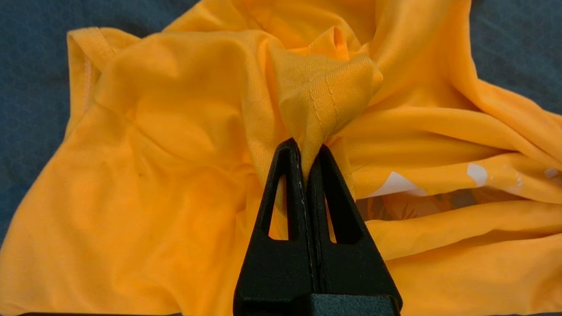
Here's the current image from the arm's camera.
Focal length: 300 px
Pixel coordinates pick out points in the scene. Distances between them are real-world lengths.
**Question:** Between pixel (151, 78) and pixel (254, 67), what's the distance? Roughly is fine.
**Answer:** 6 centimetres

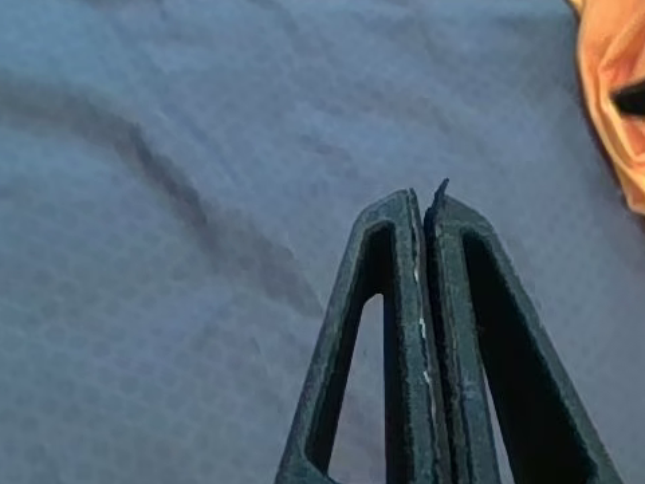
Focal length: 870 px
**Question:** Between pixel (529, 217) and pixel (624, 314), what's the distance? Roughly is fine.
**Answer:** 6 centimetres

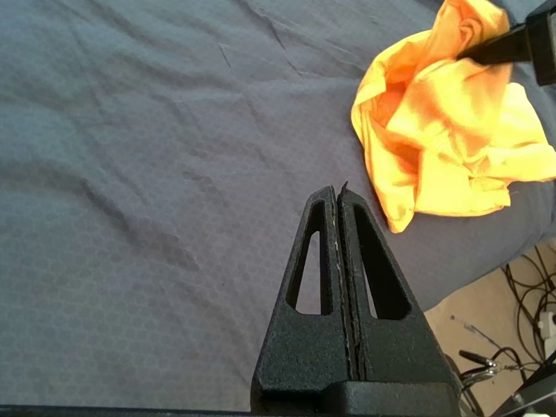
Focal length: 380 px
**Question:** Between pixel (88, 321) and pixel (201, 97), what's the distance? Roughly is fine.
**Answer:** 19 centimetres

